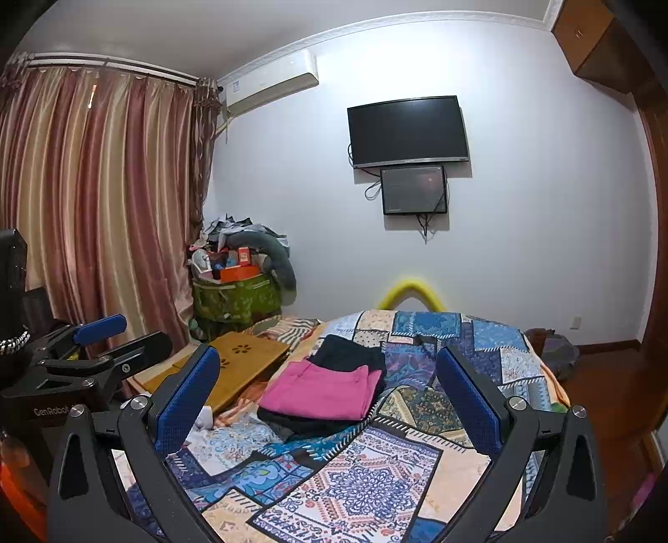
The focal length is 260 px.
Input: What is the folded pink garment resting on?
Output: Folded black clothing on the bed
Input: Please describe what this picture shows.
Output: The picture shows a bedroom viewed from between dark gripper jaws with blue pads, with folded clothes on a patterned bed, striped curtains, and a screen mounted on a white wall.
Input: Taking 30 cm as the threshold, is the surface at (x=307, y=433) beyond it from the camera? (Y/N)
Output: Y
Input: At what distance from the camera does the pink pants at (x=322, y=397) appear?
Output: ~51.7 cm
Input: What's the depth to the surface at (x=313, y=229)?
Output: ~184.4 cm
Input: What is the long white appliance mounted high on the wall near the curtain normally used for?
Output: Cooling or heating the room
